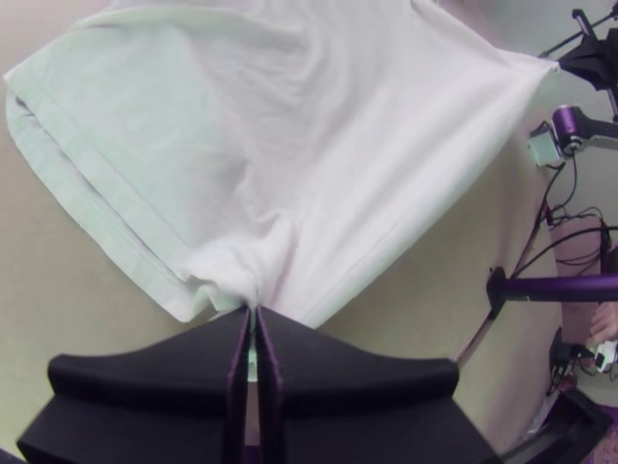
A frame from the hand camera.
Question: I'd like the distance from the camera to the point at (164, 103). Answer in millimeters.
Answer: Somewhere near 205 millimeters.

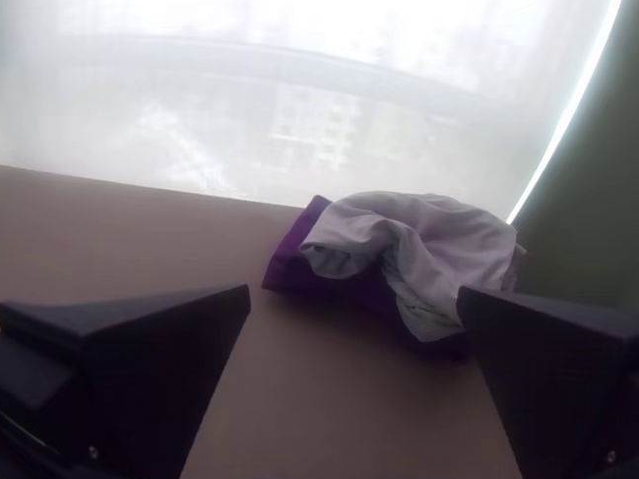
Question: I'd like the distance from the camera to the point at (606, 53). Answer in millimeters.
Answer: Somewhere near 448 millimeters.

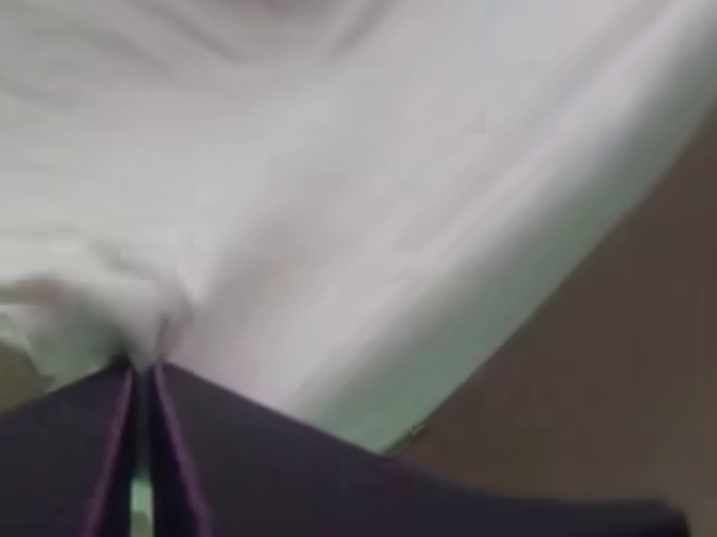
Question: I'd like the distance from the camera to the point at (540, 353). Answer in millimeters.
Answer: Somewhere near 343 millimeters.

